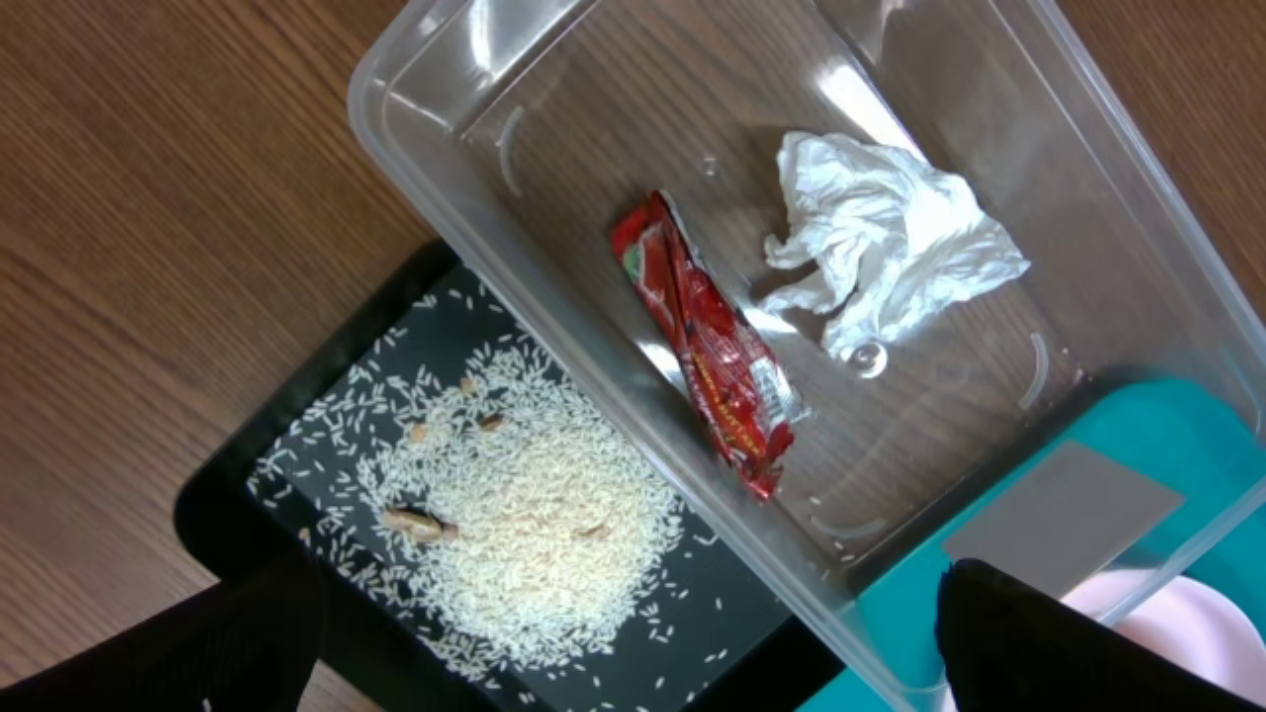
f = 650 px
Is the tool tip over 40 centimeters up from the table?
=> no
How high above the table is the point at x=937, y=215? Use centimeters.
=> Its height is 3.8 centimeters.
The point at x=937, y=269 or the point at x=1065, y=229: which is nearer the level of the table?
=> It's the point at x=1065, y=229.
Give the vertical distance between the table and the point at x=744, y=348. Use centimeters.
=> Its height is 1.7 centimeters.
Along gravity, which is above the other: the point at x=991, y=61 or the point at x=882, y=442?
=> It's the point at x=991, y=61.
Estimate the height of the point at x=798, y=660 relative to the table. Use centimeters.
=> It's 1.9 centimeters up.
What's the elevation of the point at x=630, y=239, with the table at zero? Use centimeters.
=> Its height is 1.7 centimeters.
